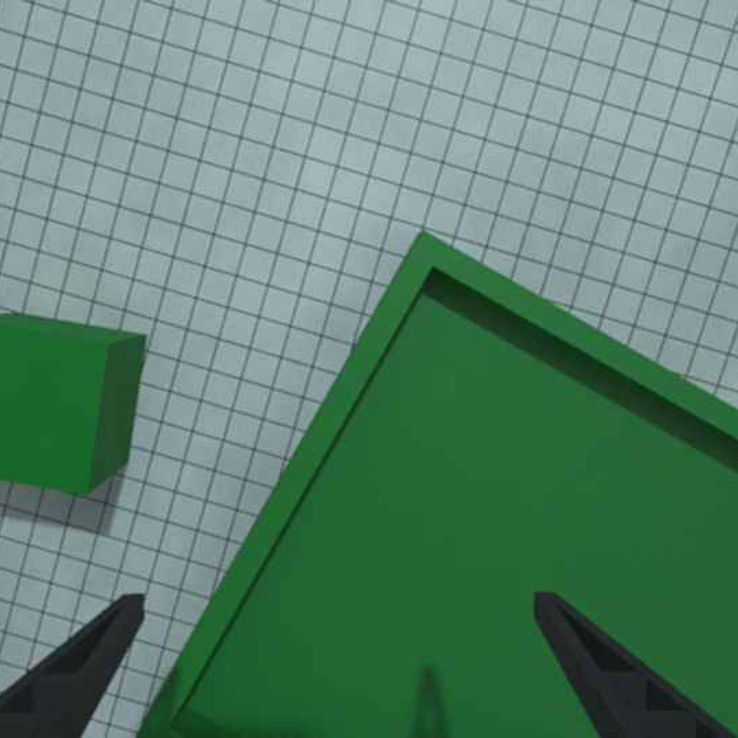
How far ahead of the fingertips, in the direction they point, is the cube?
Answer:
Close to 2.6 inches.
How far ahead of the fingertips, in the direction they point, is the tray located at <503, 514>?
Answer:
Close to 3.9 inches.
How far ahead of the fingertips, in the direction they point, is point <32, 3>?
Answer:
Close to 4.2 inches.
